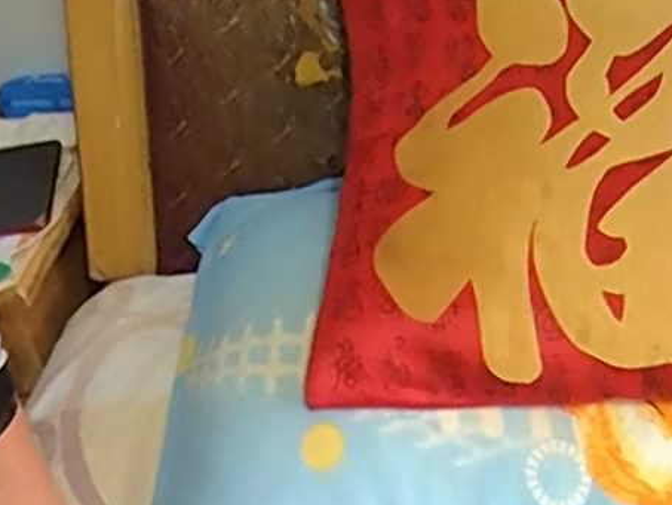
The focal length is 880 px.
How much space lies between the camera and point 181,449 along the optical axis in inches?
25.53

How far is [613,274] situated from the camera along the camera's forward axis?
592mm

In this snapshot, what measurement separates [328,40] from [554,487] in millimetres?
429

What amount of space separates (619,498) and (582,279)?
0.148 m

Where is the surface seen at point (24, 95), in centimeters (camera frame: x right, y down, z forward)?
(-35.5, -17.9, 101.4)

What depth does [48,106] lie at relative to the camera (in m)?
1.013

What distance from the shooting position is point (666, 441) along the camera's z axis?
23.65 inches

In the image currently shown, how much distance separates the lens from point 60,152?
37.61 inches

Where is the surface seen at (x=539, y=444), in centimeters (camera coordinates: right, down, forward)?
(13.9, 13.1, 60.1)

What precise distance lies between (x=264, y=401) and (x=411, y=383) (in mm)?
108

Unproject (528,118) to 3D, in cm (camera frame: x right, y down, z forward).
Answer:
(14.8, -10.3, 66.6)

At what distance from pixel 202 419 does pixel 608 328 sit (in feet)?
0.970

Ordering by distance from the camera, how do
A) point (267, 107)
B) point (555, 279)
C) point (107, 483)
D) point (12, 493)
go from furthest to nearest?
point (267, 107), point (107, 483), point (555, 279), point (12, 493)

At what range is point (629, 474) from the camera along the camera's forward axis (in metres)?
0.593

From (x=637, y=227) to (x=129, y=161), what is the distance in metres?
0.485

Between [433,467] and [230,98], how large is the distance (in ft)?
1.285

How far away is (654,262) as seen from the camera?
0.597 m

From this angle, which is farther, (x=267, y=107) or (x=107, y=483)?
(x=267, y=107)

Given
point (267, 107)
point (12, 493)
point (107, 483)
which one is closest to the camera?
point (12, 493)

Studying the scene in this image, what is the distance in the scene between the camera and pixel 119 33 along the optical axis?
0.828 m

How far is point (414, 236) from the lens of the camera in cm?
61.6

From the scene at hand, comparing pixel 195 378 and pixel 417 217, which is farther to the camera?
pixel 195 378

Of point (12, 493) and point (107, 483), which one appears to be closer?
point (12, 493)
